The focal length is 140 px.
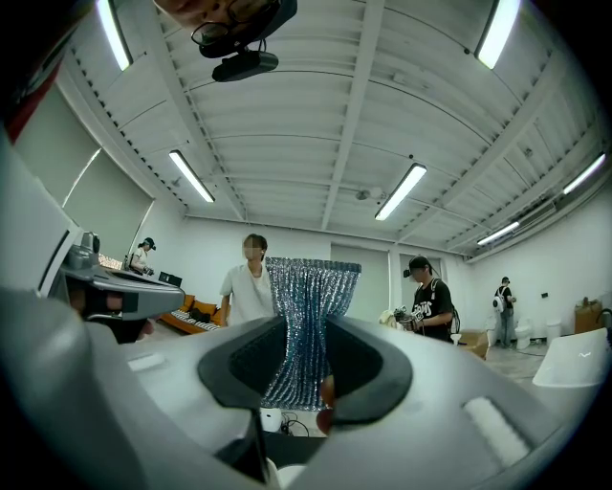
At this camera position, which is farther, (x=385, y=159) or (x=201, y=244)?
(x=201, y=244)

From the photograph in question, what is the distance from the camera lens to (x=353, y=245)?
318.5 cm

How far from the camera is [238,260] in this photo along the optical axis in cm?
288.8

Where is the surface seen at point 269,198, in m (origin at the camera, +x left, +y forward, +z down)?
(0.699, 2.574, -0.872)

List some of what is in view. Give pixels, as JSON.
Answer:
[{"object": "sequin fabric", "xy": [311, 288]}]

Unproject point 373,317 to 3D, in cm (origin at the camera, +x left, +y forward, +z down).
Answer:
(-138.5, 267.6, 149.3)

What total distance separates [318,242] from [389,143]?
7.341 ft

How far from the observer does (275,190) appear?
7.748 ft

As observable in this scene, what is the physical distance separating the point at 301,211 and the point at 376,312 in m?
2.622

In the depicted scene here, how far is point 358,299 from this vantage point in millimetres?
2792

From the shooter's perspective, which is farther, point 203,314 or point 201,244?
point 201,244

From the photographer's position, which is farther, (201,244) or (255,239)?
(201,244)

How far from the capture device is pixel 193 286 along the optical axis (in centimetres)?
261.0

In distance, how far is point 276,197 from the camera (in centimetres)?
253.0

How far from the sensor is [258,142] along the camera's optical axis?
4.936ft

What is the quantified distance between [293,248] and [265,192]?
1256 millimetres

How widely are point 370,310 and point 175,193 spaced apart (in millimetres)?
5093

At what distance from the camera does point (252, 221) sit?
3.069 metres
